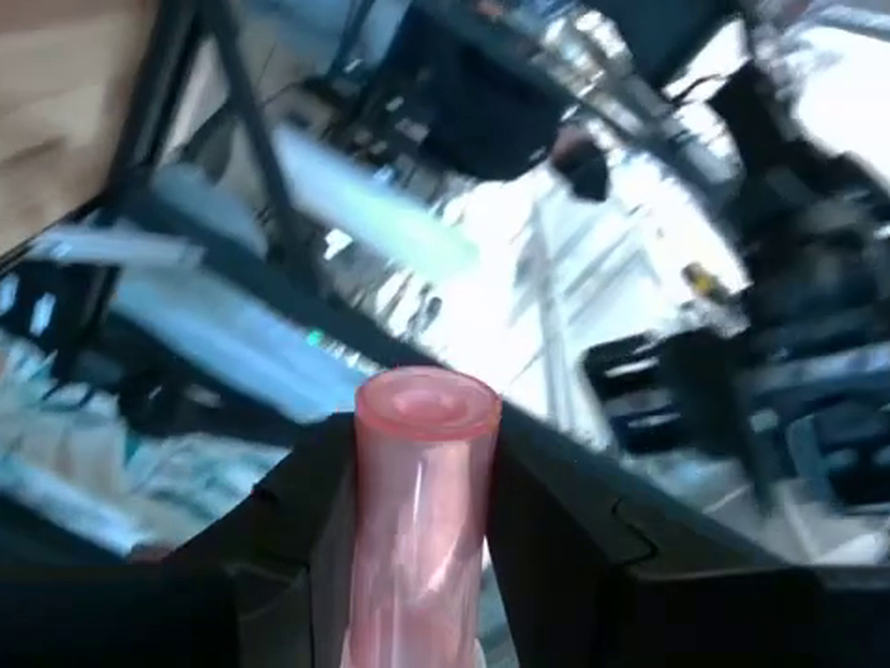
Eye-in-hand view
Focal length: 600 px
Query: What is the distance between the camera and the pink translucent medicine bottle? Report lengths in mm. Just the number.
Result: 96
